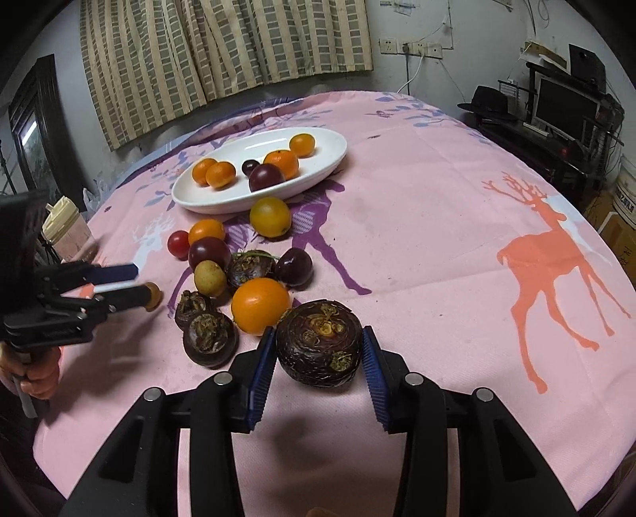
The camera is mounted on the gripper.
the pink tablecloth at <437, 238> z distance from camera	19 centimetres
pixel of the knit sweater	not in frame
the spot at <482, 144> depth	31 centimetres
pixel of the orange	<260, 305>
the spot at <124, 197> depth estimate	42 centimetres
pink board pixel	no pink board in this image
